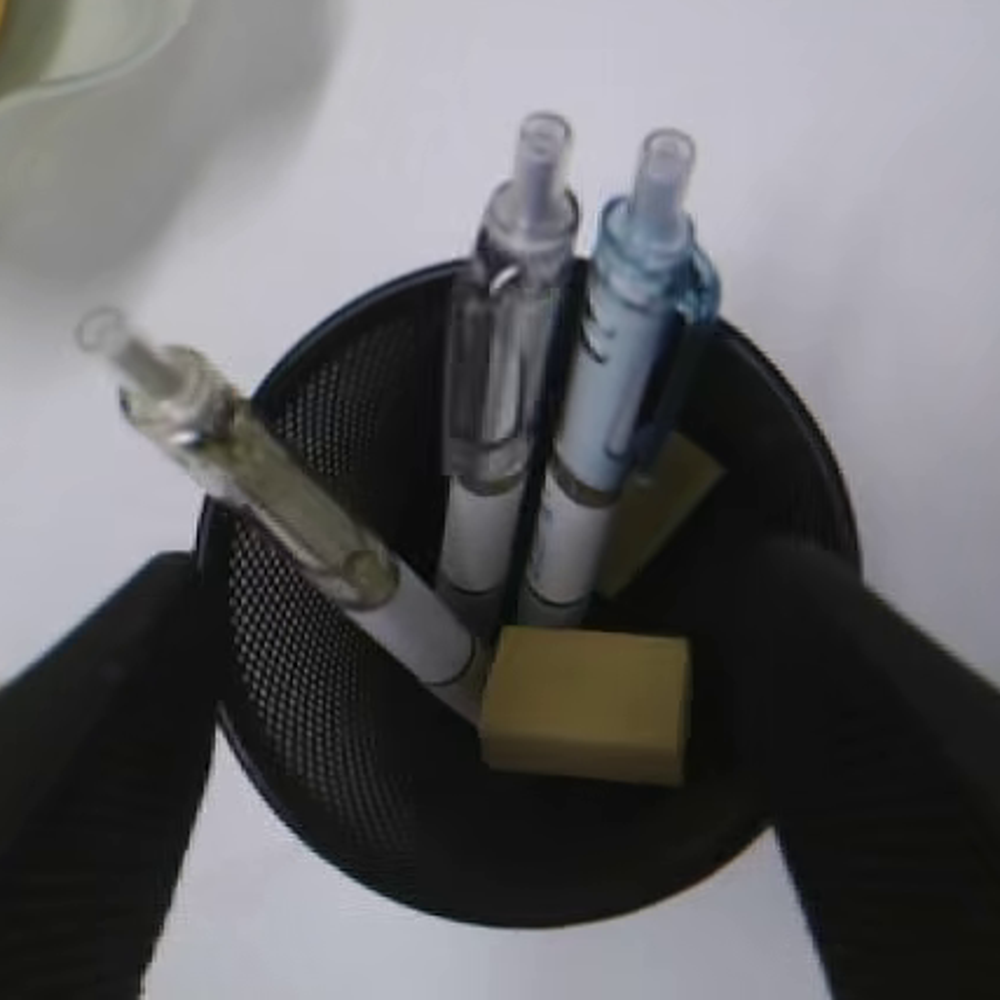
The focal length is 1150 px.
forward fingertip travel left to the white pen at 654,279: 2.5 cm
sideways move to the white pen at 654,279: 2.0 cm right
